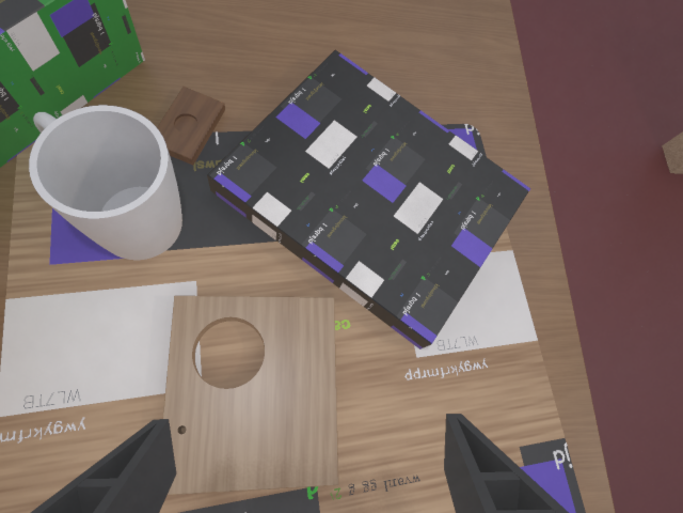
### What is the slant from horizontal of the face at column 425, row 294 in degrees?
approx. 0°

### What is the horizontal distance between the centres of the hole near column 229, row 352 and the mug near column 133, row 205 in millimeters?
approx. 130 mm

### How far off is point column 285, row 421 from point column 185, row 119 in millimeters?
approx. 266 mm

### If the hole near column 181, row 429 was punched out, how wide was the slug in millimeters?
approx. 6 mm

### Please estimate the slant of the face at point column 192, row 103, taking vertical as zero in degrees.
approx. 90°

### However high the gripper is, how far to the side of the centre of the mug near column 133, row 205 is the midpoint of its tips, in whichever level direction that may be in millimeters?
approx. 192 mm

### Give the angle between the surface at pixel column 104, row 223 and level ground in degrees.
approx. 89°

